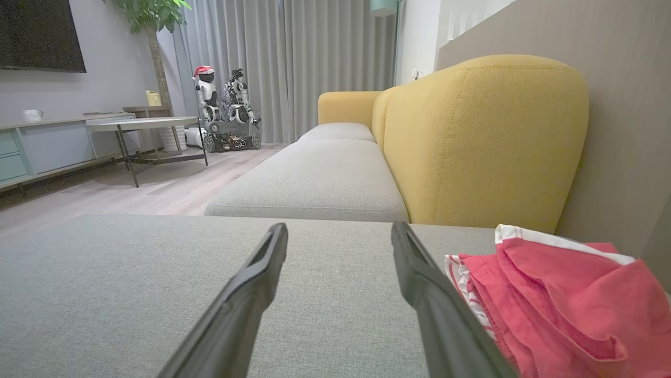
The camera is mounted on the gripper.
**Question:** the depth at the spot at [76, 66]?
A: 216 centimeters
B: 356 centimeters
C: 586 centimeters
**Answer:** A

**Question:** Estimate the camera's range to the low table at [141, 126].
A: 123 centimeters
B: 187 centimeters
**Answer:** B

**Question:** Camera distance of the spot at [112, 155]?
A: 53 centimeters
B: 227 centimeters
C: 26 centimeters
D: 110 centimeters
**Answer:** B

**Question:** What is the distance between the camera and the spot at [519, 309]?
A: 12 centimeters
B: 8 centimeters
C: 19 centimeters
**Answer:** C

**Question:** closest to cam between the spot at [609, 352] and the spot at [142, 137]?
A: the spot at [142, 137]
B: the spot at [609, 352]
**Answer:** B

**Question:** Identify whichever of the spot at [245, 222] and the spot at [139, 182] lies farther from the camera.
A: the spot at [245, 222]
B: the spot at [139, 182]
**Answer:** B

**Question:** Estimate the distance that separates the spot at [112, 155] and the low table at [141, 126].
A: 39 centimeters
B: 71 centimeters
C: 22 centimeters
**Answer:** B

